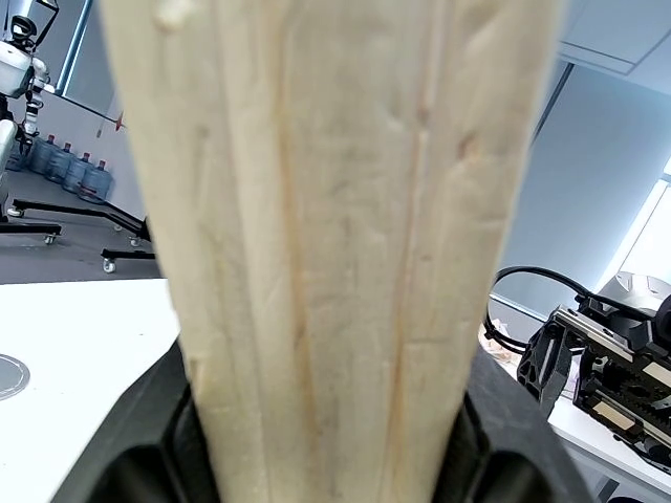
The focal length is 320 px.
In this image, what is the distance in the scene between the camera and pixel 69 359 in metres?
0.282

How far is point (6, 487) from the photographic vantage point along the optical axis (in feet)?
0.552

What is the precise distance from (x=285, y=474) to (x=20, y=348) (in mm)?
329

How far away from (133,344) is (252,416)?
35.3 centimetres

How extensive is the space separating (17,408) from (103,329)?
0.133 m

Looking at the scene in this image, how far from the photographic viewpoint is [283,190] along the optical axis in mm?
42

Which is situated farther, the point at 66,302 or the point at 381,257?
the point at 66,302

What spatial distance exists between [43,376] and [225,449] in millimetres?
289

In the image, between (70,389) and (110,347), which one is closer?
(70,389)

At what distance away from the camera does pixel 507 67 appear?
0.037 m

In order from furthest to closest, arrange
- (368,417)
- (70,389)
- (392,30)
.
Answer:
(70,389)
(368,417)
(392,30)

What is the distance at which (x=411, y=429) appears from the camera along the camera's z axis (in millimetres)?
57

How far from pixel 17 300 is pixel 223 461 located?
0.399m

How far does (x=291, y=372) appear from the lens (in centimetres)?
5.4

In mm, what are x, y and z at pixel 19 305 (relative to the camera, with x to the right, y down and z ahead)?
(-317, 31, 317)

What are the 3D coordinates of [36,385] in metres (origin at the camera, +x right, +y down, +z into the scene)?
(-0.229, 0.084, 0.241)

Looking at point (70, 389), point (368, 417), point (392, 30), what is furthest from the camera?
point (70, 389)

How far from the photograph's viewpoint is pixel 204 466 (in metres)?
0.061

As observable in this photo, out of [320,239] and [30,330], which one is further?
[30,330]

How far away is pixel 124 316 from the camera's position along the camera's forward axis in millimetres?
381

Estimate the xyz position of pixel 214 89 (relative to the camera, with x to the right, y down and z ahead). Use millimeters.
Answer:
(-14, -22, 37)

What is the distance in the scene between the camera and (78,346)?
0.302 meters

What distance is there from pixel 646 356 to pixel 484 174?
16.3 centimetres
